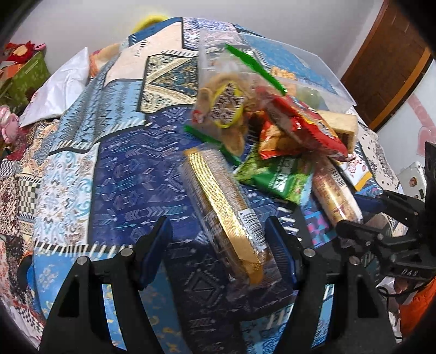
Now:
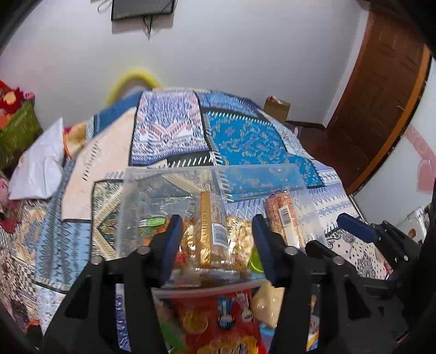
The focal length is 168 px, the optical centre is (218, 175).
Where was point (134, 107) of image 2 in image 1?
[178, 22]
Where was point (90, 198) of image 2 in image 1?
[144, 65]
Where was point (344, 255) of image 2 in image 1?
[363, 132]
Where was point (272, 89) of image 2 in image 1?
hidden
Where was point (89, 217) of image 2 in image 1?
[141, 77]
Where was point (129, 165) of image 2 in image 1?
[183, 48]
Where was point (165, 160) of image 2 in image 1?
[215, 46]
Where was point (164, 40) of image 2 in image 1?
out of view
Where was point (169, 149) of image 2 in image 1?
[216, 43]
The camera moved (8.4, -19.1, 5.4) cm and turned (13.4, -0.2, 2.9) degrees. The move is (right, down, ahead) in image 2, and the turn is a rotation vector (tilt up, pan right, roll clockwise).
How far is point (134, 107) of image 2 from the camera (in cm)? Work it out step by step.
In image 1: (178, 22)
Lens distortion: too large to triangulate
Estimated depth ≈ 38.4 cm
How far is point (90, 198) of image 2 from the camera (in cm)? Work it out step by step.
In image 1: (144, 65)
Lens distortion: too large to triangulate
Estimated depth ≈ 24.7 cm
